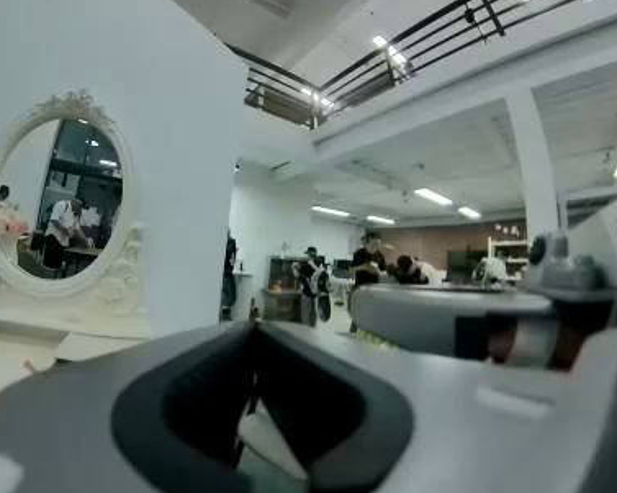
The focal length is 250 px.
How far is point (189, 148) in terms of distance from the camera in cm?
91.4

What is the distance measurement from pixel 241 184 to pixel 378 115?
2600 millimetres

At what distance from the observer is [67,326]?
0.572 meters

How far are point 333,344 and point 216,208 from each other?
3.358 ft

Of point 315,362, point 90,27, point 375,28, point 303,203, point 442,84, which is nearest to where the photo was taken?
point 315,362

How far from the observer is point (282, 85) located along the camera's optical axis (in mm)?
3689

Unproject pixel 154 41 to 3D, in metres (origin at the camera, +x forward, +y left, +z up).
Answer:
(0.749, 0.681, 0.957)

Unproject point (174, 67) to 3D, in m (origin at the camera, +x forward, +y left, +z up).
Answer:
(0.835, 0.594, 0.829)

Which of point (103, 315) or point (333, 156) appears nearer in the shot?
point (103, 315)

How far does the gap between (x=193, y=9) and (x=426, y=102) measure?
458.4 cm

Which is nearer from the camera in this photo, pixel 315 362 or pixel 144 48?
pixel 315 362

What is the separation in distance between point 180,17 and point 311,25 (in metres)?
3.465

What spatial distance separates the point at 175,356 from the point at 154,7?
1.564 meters

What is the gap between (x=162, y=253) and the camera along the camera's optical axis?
85.4cm

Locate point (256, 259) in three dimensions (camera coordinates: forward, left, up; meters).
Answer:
(4.499, 0.950, -0.257)

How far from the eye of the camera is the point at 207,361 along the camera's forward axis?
7.8 centimetres

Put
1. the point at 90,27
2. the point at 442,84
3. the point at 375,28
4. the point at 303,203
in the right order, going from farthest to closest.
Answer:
the point at 303,203 > the point at 375,28 > the point at 442,84 > the point at 90,27

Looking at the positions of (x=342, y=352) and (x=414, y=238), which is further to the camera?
(x=414, y=238)

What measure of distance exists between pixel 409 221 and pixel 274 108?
12.502 feet

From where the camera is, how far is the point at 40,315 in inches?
20.55

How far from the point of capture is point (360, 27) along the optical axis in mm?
3200

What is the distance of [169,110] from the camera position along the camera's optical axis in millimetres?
839

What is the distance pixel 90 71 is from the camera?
1.883 ft
